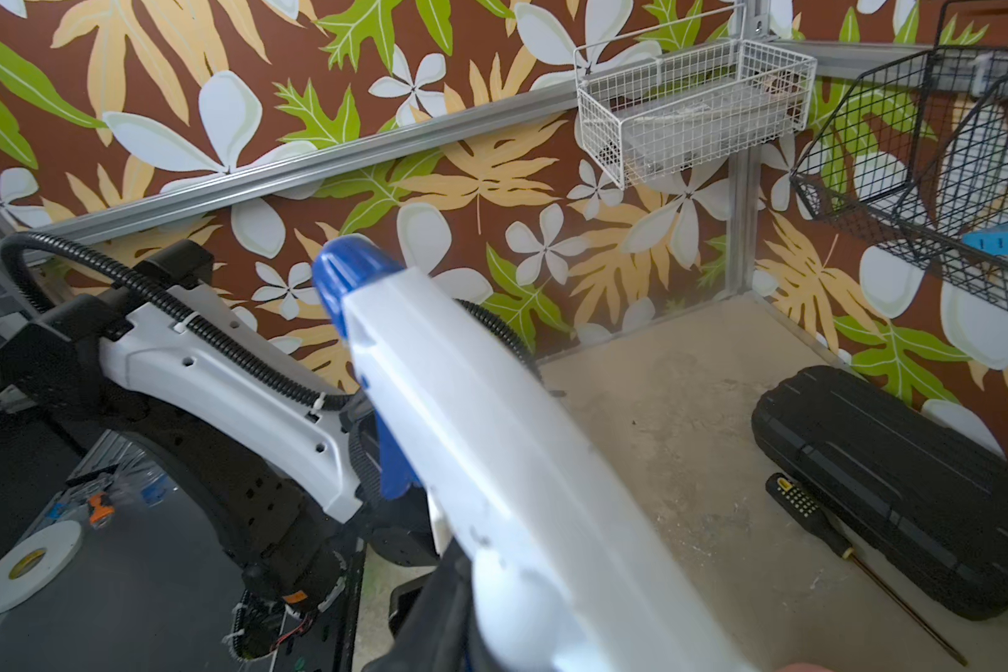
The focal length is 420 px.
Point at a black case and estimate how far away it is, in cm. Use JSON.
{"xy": [954, 513], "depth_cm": 39.0}
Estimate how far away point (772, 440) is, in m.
0.508
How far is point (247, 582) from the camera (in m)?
0.416
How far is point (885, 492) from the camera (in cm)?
41.6
